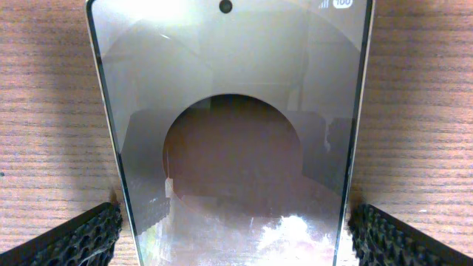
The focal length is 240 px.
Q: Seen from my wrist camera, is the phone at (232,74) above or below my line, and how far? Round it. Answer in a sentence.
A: In the gripper frame, the vertical correction needed to align with the phone is 2 inches up.
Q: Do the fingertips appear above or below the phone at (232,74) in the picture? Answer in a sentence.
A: In the picture, the fingertips are below the phone at (232,74).
